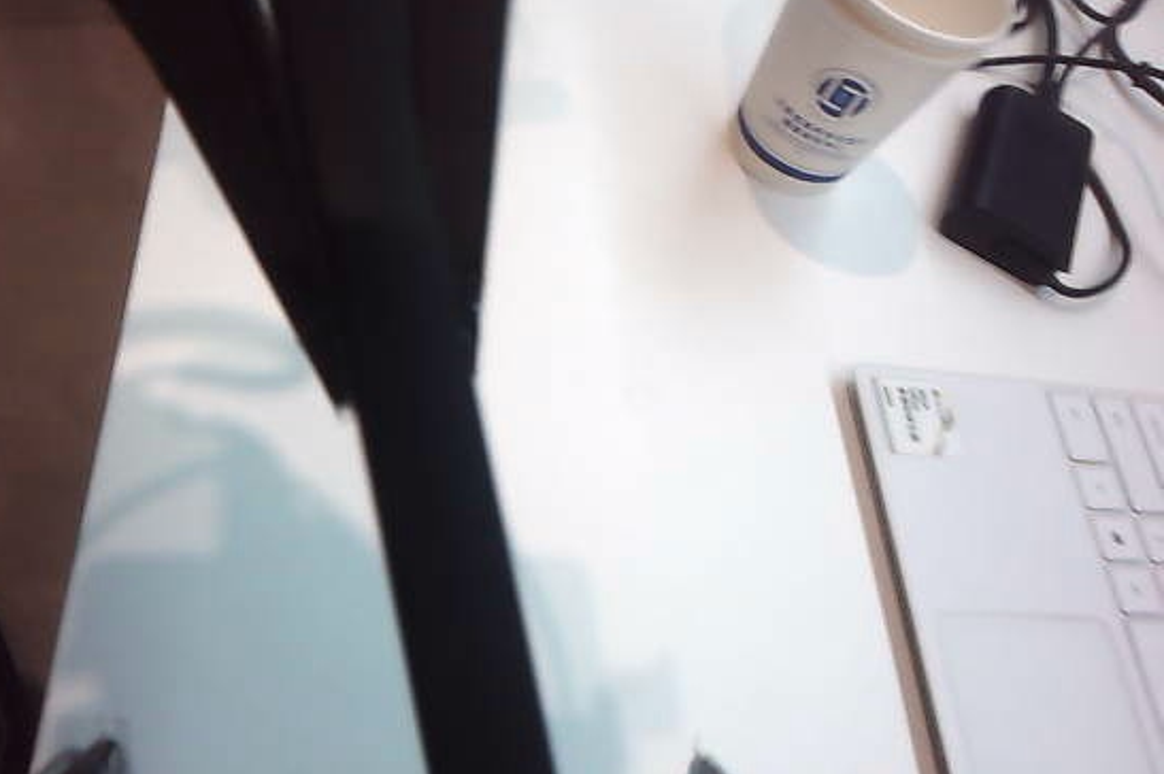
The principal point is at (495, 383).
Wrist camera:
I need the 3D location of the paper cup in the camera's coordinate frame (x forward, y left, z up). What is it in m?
(0.341, -0.119, 0.113)
